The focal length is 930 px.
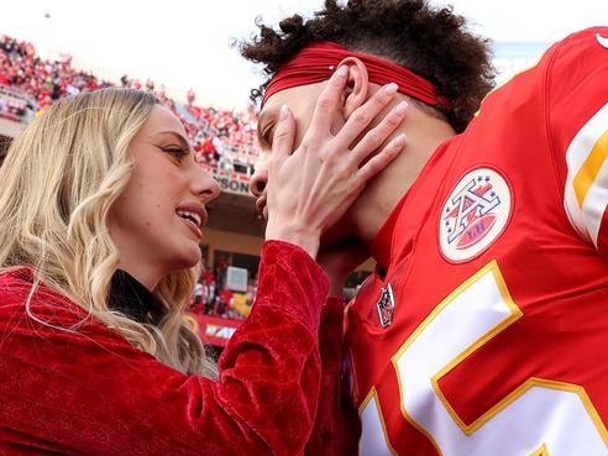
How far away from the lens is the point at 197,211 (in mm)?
2436

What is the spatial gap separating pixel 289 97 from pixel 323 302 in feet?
1.47

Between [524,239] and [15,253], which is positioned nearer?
[524,239]

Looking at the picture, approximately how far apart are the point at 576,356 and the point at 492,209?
25cm

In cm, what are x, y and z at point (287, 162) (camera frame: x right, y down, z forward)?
(-3, -13, 192)

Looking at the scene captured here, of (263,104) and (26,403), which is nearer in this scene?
(26,403)

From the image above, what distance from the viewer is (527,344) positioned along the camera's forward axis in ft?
4.31

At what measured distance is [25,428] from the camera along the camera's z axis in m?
1.72

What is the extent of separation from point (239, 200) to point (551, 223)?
2462 centimetres

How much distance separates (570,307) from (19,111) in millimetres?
23532

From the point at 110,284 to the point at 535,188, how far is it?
117cm

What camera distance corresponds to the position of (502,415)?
1350 millimetres

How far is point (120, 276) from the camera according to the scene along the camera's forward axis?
7.38 ft

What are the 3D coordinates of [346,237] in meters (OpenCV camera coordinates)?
(0.09, 0.02, 2.07)

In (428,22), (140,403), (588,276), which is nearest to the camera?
(588,276)

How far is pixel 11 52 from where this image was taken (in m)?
26.2

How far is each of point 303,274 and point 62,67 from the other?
2729 cm

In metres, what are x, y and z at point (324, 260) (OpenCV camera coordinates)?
(0.05, 0.07, 2.12)

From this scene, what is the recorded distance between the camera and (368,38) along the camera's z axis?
6.61ft

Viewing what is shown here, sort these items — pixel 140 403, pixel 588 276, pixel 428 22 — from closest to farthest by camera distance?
pixel 588 276
pixel 140 403
pixel 428 22

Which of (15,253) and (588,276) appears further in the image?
(15,253)

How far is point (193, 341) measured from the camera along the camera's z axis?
2609 millimetres

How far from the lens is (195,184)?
2421 mm
